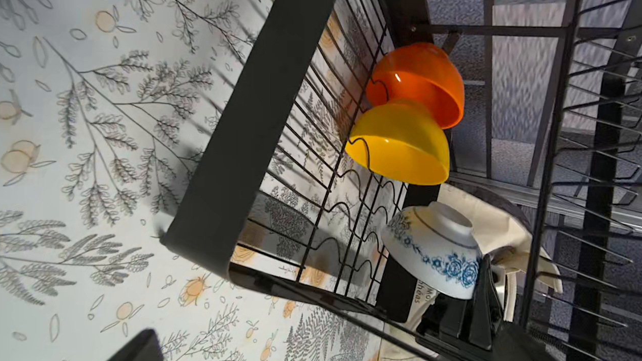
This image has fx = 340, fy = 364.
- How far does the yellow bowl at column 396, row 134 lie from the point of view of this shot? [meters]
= 0.314
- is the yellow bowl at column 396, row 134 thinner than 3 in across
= No
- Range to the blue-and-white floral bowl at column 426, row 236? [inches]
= 13.2
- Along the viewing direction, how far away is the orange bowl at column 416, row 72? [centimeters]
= 33.3
